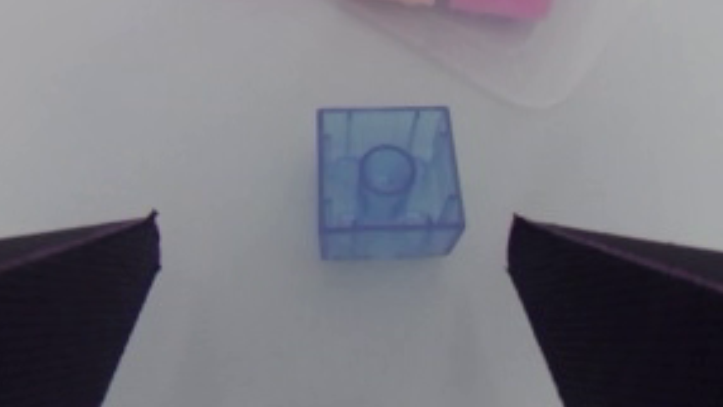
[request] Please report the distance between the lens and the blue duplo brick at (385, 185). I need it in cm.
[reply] 12.7 centimetres.
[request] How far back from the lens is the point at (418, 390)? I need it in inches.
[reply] 5.1 inches.
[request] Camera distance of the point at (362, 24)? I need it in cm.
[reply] 17.3 centimetres.
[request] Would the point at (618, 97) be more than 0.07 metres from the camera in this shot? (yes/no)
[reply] Yes.
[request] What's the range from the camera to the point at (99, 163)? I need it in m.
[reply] 0.148 metres.
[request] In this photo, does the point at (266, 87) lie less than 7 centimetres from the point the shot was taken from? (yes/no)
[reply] No.
